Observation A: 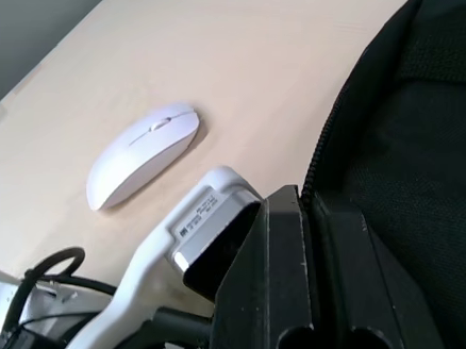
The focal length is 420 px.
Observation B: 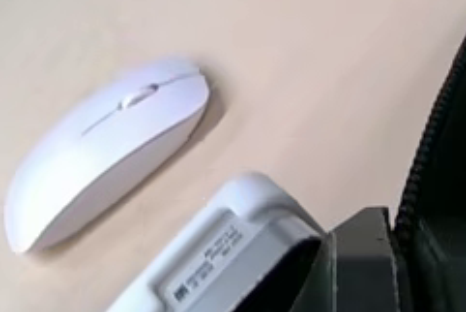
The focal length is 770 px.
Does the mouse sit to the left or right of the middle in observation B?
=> left
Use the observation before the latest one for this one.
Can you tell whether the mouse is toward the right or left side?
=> left
